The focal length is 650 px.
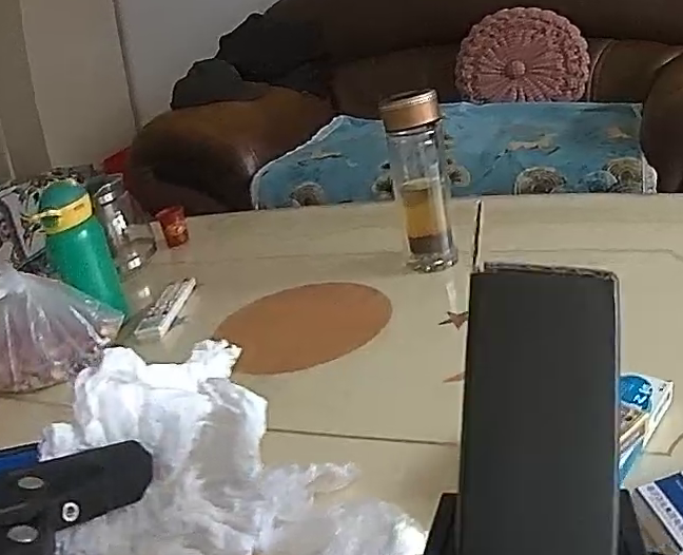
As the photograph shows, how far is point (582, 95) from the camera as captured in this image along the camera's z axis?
64.39 inches

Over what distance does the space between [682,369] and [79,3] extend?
9.544ft

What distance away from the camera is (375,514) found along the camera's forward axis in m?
0.353

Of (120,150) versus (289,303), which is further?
(120,150)

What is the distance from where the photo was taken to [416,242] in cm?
76.0

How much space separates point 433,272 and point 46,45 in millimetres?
2426

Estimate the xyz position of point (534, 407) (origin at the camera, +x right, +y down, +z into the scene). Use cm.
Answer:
(3.0, 2.1, 9.8)

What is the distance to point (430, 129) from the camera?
27.70 inches

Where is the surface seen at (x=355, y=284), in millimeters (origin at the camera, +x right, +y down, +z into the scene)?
(17, 8, 778)

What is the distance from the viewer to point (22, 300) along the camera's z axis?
719mm

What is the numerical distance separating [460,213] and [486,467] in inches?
33.33

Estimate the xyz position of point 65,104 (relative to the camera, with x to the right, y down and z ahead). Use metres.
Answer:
(-1.240, -0.749, 2.588)

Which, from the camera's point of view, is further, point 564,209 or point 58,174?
point 58,174

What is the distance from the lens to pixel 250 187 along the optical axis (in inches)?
65.67

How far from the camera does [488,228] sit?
33.59 inches

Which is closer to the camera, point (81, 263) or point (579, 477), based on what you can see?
point (579, 477)

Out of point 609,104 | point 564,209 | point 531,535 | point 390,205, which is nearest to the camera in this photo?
point 531,535

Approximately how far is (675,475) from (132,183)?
177.7 centimetres

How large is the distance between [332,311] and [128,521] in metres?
0.548

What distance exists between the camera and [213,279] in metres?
0.903

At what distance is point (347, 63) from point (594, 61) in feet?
2.594

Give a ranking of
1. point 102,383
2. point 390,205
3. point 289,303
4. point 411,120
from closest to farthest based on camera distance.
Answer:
point 102,383, point 411,120, point 289,303, point 390,205

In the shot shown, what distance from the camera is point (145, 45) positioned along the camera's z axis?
2.744m
